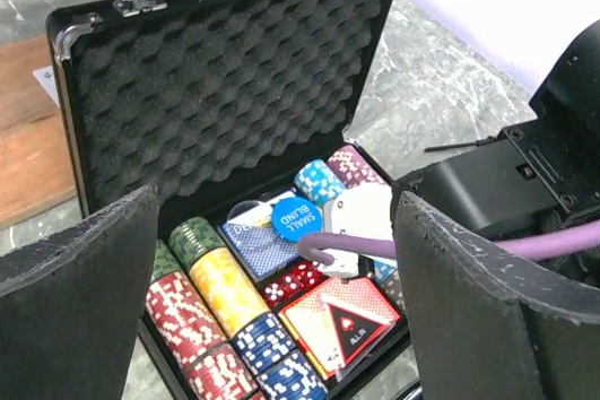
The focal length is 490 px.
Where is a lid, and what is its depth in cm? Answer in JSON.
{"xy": [212, 84], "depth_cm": 37.6}
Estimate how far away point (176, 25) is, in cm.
31.4
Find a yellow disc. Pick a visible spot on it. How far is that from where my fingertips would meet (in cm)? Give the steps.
Where the fingertips would meet: pixel (277, 198), depth ≈ 14.9 cm
Yellow disc: pixel (229, 295), depth ≈ 39.3 cm
Ahead = object depth − fingertip depth = 39.3 − 14.9 = 24.4 cm
Right of the fingertips ≈ -4.8 cm
Down from the fingertips ≈ 10.7 cm
Distance = √(ahead² + right² + down²) = √(24.4² + (-4.8)² + 10.7²) = 27.1 cm
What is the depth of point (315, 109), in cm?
50.5
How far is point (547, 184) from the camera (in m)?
0.210
